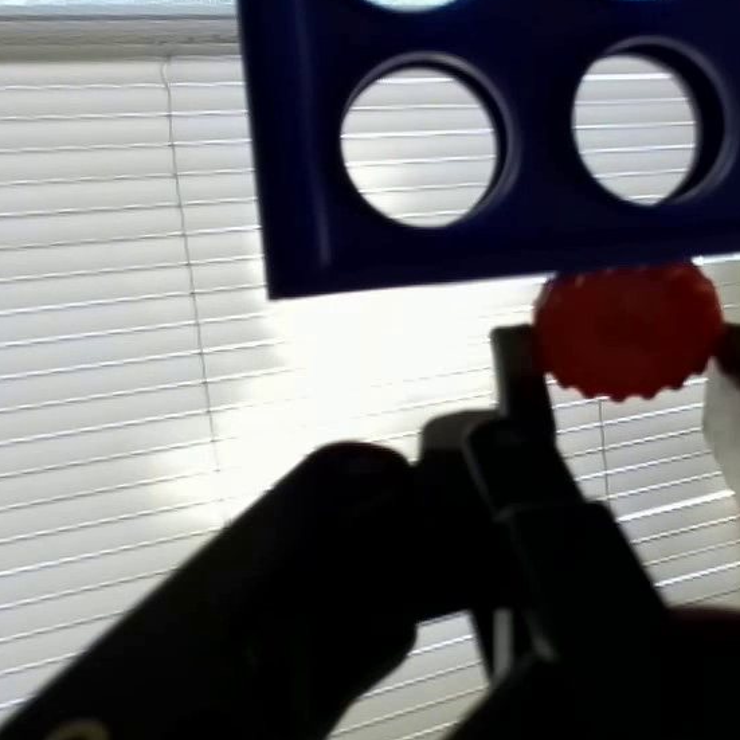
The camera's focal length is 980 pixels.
Give me a length estimate for the red ridged disc. Tell me briefly.
Answer: About 1.2 inches, I think.
What's the grasp width for the red ridged disc? Tell me briefly.
Answer: Approximately 0.8 inches.
